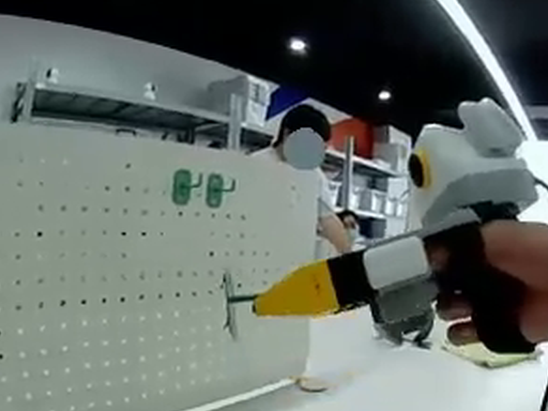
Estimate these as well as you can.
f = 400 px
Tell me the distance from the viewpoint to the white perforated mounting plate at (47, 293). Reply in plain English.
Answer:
The camera is separated from the white perforated mounting plate at (47, 293) by 0.372m.
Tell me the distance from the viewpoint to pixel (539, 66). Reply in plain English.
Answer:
The camera is separated from pixel (539, 66) by 3.313m.
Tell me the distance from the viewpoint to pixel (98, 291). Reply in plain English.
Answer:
The camera is separated from pixel (98, 291) by 0.415m.
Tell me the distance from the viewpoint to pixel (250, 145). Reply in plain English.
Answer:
The camera is separated from pixel (250, 145) by 3.495m.
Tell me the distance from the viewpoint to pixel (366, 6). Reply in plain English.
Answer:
The camera is separated from pixel (366, 6) by 3.042m.
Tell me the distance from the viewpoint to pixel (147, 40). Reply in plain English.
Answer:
The camera is separated from pixel (147, 40) by 3.131m.
